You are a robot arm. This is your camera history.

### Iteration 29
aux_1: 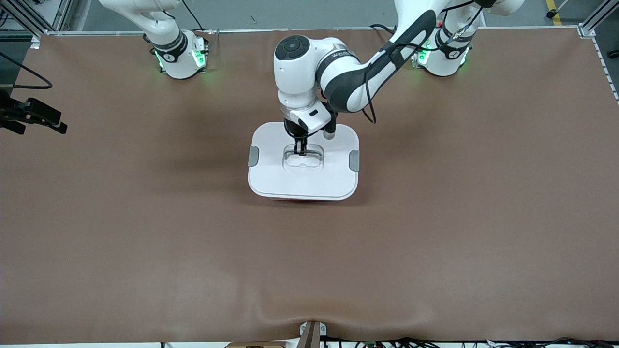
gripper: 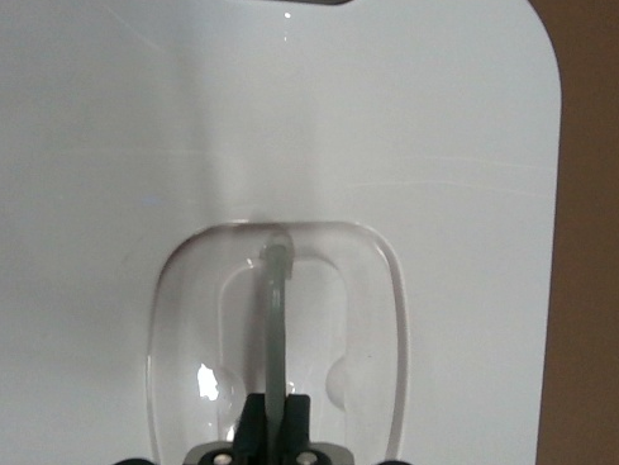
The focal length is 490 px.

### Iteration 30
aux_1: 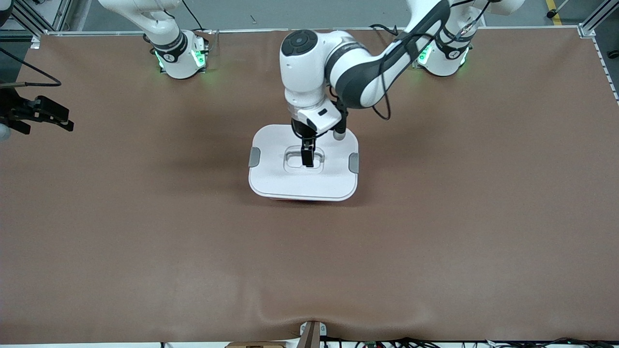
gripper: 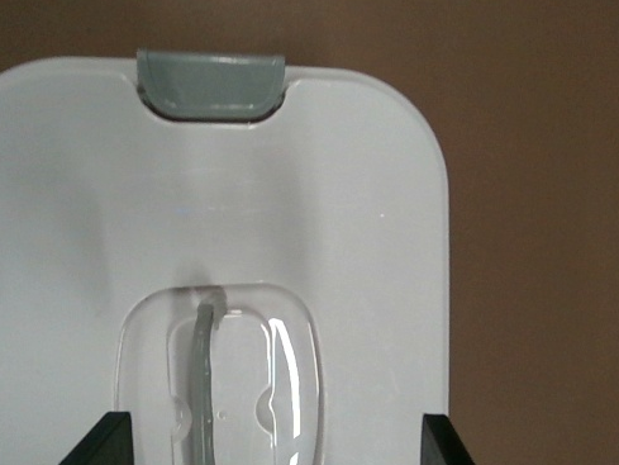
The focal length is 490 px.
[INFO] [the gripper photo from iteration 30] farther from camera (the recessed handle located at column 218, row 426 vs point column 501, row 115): point column 501, row 115
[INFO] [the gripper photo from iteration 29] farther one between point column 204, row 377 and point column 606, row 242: point column 606, row 242
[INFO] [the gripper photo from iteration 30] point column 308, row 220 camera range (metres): 0.235
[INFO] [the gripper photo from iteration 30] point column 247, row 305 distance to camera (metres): 0.235
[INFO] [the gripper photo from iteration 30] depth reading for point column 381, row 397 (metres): 0.249
